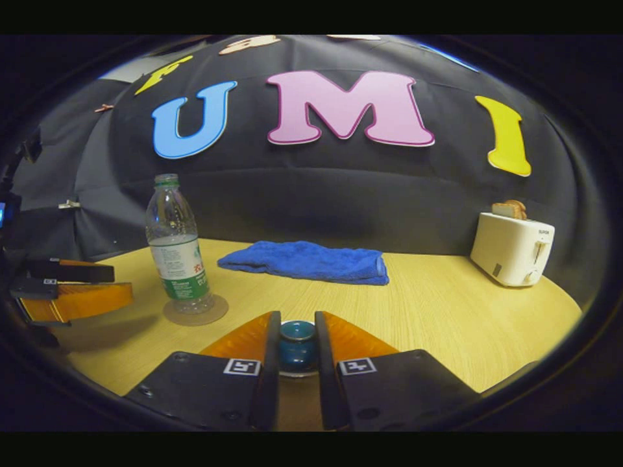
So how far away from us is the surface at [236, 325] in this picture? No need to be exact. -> 227 mm
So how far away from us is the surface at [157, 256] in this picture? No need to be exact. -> 197 mm
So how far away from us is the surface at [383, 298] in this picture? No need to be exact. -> 306 mm
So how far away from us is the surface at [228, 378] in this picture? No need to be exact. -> 53 mm
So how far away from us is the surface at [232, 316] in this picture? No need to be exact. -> 249 mm
